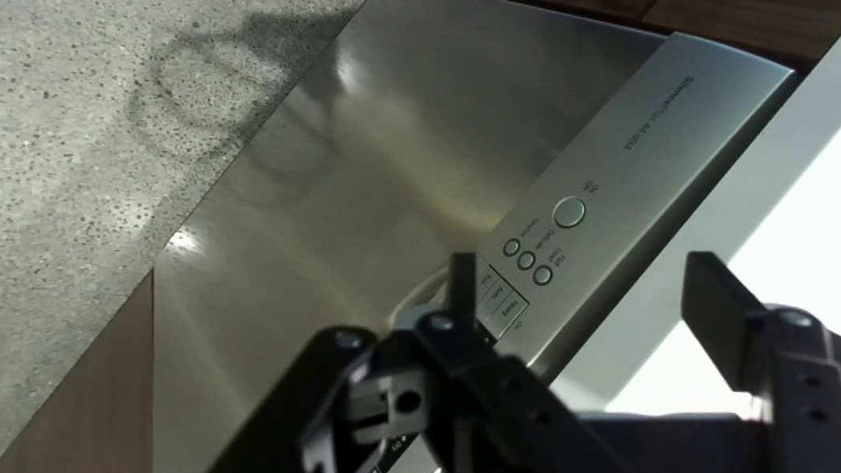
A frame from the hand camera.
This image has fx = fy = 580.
Prompt: wondering how long the control panel is
Response: ~23.1cm

